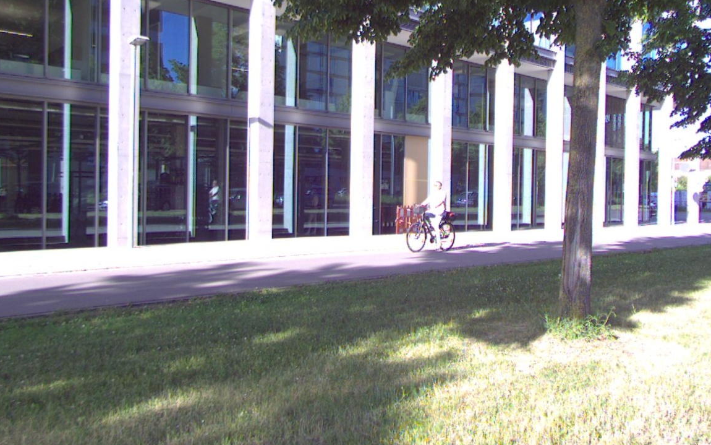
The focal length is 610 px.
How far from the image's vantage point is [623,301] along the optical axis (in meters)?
8.42

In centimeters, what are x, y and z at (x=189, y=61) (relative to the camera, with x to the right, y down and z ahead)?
(-464, -431, 1681)

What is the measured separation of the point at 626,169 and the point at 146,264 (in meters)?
30.1

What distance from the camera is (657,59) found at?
13783 millimetres

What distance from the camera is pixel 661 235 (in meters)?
23.1

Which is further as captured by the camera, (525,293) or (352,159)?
(352,159)

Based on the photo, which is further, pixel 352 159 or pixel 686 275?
pixel 352 159

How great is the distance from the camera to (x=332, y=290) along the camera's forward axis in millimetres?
8937

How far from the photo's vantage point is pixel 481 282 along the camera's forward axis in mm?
9607

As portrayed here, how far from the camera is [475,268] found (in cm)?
1228

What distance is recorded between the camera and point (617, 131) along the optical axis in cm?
3354

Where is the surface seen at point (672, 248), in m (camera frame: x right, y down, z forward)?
(8.98, 0.69, 17.65)

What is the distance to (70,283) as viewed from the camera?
9118mm

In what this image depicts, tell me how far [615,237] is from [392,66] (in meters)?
15.2

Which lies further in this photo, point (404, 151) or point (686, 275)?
point (404, 151)

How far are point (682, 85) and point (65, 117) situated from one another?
1553 centimetres

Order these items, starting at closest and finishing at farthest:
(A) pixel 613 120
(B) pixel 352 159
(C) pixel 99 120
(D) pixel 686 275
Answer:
1. (D) pixel 686 275
2. (C) pixel 99 120
3. (B) pixel 352 159
4. (A) pixel 613 120

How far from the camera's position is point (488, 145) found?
26049mm

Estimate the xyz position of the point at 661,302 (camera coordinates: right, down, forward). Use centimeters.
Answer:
(406, 101, 831)

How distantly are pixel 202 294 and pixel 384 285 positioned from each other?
294 centimetres

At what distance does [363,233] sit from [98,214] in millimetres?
7486

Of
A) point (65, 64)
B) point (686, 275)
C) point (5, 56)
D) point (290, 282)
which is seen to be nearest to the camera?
point (290, 282)

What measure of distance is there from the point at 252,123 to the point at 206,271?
21.7 feet
